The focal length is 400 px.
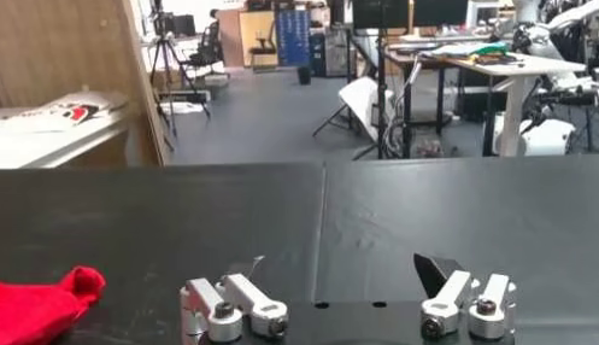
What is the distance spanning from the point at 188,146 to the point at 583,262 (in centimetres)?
349.2

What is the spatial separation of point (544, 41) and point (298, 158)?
1.81 meters

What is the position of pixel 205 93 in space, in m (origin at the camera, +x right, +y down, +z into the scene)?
(-1.255, -1.058, 5.396)

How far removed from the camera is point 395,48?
103.52 inches

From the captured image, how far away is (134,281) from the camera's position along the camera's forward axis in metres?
0.41

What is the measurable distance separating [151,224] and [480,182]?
1.468 ft

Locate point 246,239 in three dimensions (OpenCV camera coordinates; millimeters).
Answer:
(-61, 77, 463)

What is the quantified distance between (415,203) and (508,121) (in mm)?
1324

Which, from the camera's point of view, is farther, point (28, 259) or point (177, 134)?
point (177, 134)

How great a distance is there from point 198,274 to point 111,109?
3.110ft

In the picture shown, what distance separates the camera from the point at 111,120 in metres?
1.15

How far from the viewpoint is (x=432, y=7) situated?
142.62 inches

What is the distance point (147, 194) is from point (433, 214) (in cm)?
40.4

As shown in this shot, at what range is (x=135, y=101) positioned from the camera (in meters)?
1.31

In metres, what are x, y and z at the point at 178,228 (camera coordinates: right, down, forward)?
(-0.148, 0.069, 0.497)

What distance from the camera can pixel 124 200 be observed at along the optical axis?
0.58m

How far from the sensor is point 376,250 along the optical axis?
0.42 m

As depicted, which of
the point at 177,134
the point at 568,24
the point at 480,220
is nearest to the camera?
the point at 480,220

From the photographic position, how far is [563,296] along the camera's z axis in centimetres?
33.2

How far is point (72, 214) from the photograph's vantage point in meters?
0.56

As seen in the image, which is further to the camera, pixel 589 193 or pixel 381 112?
pixel 381 112

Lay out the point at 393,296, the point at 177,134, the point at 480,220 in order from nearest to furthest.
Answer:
the point at 393,296
the point at 480,220
the point at 177,134

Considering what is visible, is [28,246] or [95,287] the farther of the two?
[28,246]
